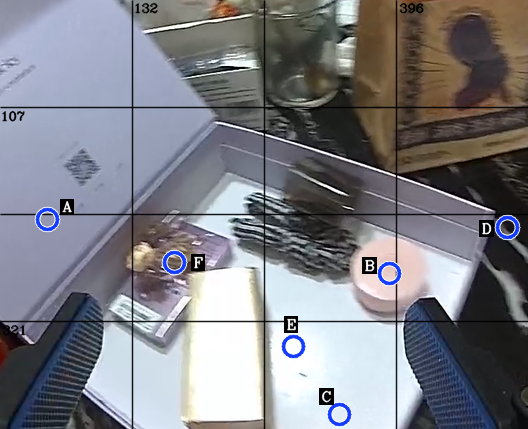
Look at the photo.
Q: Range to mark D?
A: 334 millimetres
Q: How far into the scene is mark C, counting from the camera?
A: 265 millimetres
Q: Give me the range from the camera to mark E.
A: 298 millimetres
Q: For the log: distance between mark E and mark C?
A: 55 millimetres
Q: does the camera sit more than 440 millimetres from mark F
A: No
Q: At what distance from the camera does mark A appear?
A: 283 millimetres
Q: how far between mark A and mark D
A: 334 millimetres
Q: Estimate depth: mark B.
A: 299 millimetres
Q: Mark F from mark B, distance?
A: 144 millimetres
